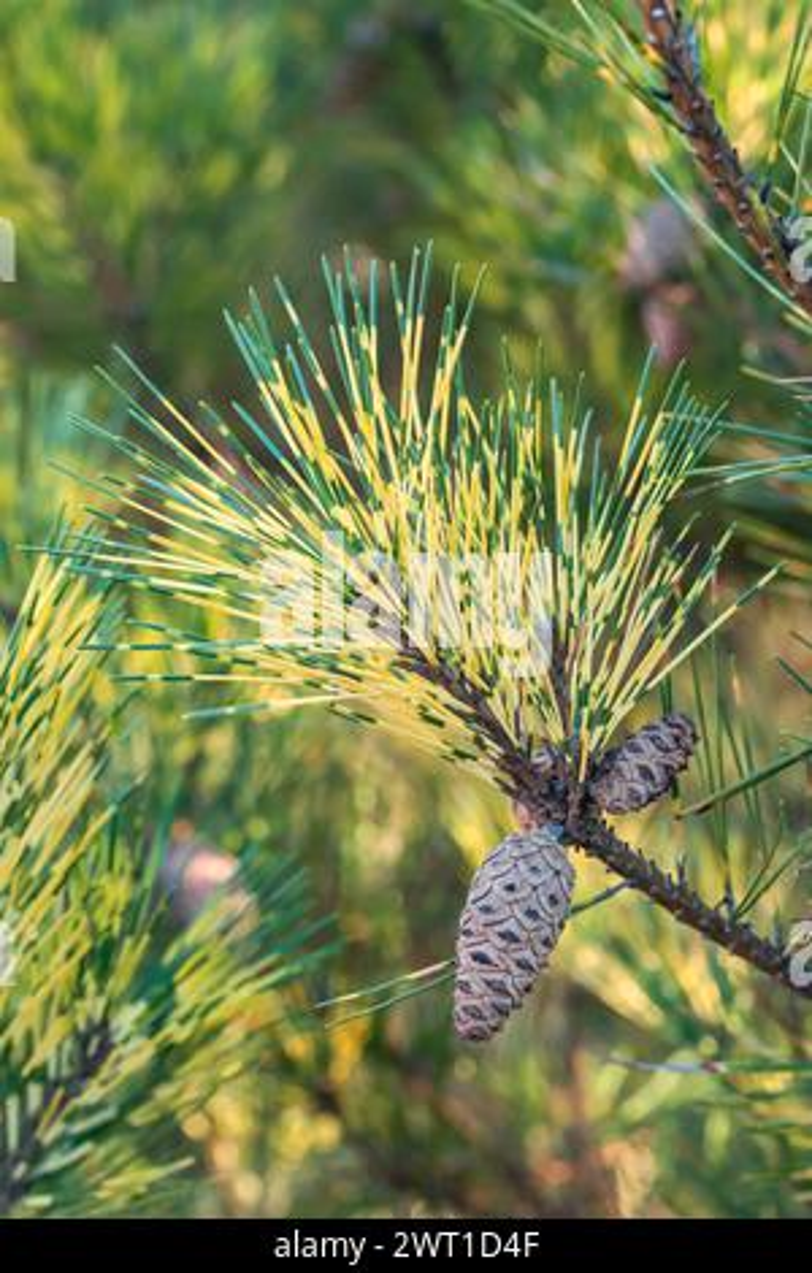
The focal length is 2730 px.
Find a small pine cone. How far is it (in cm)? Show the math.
Pixel: (510, 930)
Opposite edges: (469, 1038), (545, 827)
Apparent span = √((545 − 469)² + (1038 − 827)²) = 224 px
Physical span ≈ 4.9 cm
Distance from the camera = focal length × physical span ÷ apparent span = 2730 × 4.9 ÷ 224 = 59.7 cm
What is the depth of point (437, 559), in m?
0.617
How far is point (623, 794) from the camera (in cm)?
61.3
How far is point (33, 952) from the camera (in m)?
0.688
